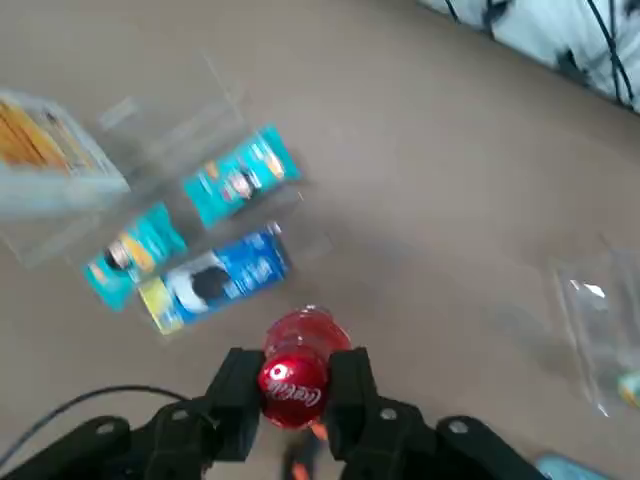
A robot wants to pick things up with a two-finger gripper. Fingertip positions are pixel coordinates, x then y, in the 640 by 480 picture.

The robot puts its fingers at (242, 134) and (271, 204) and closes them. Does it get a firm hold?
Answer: Yes

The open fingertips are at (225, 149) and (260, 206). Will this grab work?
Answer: Yes

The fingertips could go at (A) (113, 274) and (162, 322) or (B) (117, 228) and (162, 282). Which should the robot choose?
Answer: B

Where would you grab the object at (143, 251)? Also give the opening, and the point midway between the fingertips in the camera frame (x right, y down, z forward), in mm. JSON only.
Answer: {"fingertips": [[123, 230], [162, 275]], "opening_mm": 70, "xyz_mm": [-215, 11, 459]}

